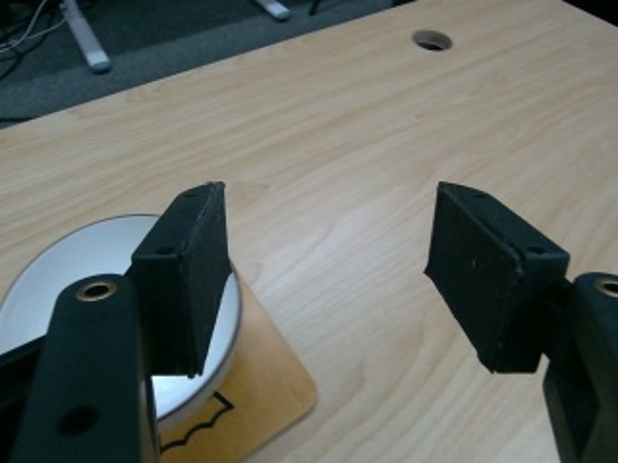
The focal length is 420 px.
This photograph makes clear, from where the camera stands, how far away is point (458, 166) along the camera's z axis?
1.232ft

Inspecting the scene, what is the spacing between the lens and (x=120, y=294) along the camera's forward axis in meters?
0.072

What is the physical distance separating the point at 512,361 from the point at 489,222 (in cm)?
2.8

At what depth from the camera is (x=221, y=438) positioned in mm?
228

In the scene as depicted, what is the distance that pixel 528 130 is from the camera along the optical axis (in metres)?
0.412

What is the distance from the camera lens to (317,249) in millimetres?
311

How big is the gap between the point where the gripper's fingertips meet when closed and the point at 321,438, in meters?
0.174

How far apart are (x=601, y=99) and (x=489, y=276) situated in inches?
19.11

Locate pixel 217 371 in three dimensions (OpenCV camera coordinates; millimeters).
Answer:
(-41, 62, 185)

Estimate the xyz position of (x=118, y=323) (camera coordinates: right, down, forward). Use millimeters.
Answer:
(-30, 14, 65)

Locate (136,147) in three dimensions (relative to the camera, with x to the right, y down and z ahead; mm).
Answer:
(-151, -73, 364)

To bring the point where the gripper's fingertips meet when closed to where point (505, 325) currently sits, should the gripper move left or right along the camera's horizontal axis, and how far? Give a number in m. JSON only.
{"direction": "right", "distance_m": 0.034}

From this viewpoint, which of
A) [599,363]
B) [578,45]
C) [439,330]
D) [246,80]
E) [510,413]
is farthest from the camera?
[578,45]

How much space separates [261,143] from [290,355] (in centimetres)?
19.9

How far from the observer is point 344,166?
1.202 feet

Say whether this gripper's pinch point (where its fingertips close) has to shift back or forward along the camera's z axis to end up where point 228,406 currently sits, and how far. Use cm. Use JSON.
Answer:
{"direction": "forward", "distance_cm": 12.9}

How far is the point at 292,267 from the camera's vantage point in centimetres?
30.1

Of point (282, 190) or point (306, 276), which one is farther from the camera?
point (282, 190)

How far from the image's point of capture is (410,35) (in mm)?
509

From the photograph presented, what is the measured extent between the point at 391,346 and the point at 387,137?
0.205 m

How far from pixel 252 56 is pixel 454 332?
13.98 inches

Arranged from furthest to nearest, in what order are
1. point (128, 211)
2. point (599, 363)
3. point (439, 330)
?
point (128, 211) > point (439, 330) > point (599, 363)

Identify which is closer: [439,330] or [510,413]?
[510,413]

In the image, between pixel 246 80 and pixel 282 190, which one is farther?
pixel 246 80

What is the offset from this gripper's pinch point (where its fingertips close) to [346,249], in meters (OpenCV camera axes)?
(0.024, 0.018, 0.205)

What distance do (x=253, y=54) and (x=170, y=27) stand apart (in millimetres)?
1482

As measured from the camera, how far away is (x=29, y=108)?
136.1 cm
